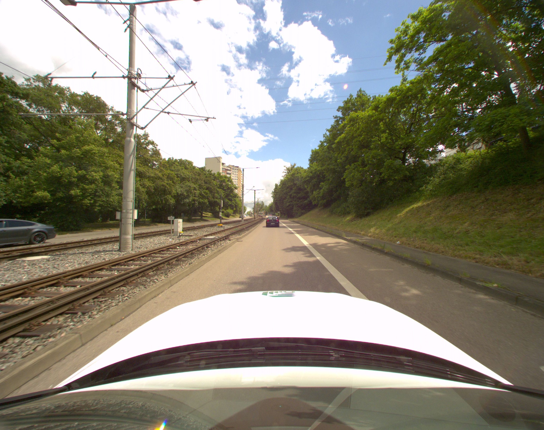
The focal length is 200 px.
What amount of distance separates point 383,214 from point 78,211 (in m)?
25.5

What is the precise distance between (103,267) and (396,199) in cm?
1852

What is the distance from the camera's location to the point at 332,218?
27.0 m

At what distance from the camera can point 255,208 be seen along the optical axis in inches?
2762

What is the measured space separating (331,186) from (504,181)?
19264 millimetres

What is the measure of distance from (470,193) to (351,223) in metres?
8.58

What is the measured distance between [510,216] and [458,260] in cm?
324

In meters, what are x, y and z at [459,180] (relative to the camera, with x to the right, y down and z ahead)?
(10.75, -1.93, 11.88)

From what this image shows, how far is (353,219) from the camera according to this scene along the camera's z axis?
19.7 metres

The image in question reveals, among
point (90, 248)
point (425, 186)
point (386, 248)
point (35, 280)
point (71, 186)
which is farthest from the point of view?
point (71, 186)

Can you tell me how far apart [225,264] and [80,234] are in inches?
663

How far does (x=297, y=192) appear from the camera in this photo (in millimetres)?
62683

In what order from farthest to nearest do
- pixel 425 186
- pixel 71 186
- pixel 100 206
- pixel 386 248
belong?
1. pixel 100 206
2. pixel 71 186
3. pixel 425 186
4. pixel 386 248

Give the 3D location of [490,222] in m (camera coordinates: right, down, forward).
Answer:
(7.66, 0.32, 7.27)

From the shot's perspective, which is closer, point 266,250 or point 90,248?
point 266,250

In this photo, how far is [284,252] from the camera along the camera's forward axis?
27.5 ft

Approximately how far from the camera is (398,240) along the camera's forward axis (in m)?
9.59

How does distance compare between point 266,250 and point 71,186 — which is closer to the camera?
point 266,250

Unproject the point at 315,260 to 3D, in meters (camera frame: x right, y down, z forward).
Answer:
(1.37, 1.57, 6.94)

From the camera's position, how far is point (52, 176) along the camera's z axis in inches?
618

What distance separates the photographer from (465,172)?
12197 millimetres

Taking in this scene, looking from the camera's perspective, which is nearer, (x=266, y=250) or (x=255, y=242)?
(x=266, y=250)

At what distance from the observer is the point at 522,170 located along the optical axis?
29.5 ft
